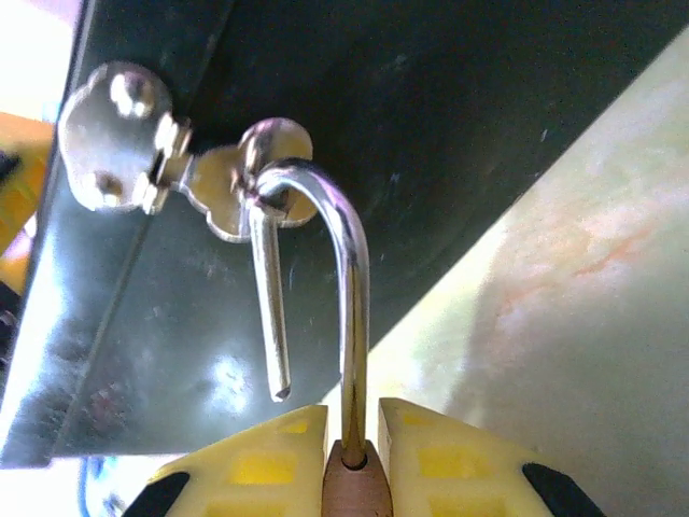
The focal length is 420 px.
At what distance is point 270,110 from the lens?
7.1 centimetres

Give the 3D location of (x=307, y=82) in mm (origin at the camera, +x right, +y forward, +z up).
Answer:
(-7, 70, 29)

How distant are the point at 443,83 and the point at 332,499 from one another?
0.076 metres

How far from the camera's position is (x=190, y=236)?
0.084m

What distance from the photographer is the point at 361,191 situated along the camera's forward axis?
0.282 ft

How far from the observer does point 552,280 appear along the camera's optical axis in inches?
3.32

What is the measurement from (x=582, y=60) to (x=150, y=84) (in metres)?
0.075

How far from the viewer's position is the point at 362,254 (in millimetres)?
68

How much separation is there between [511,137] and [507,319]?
3.9cm

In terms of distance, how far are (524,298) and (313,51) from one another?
64 millimetres

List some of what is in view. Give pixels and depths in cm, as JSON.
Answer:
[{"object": "padlock", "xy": [353, 487], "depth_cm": 7.4}, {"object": "metal latch", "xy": [162, 162], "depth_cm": 6.8}, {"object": "painted box", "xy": [452, 97], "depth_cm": 7.7}]

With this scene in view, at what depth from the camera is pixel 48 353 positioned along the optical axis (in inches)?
3.85

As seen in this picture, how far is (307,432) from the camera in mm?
76

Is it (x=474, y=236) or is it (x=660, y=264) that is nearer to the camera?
(x=660, y=264)

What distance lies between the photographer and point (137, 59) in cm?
6.1

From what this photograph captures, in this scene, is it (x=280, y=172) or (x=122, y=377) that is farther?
(x=122, y=377)

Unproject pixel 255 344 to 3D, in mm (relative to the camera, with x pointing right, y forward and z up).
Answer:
(-25, 114, -23)

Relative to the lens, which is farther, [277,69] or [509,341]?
[509,341]
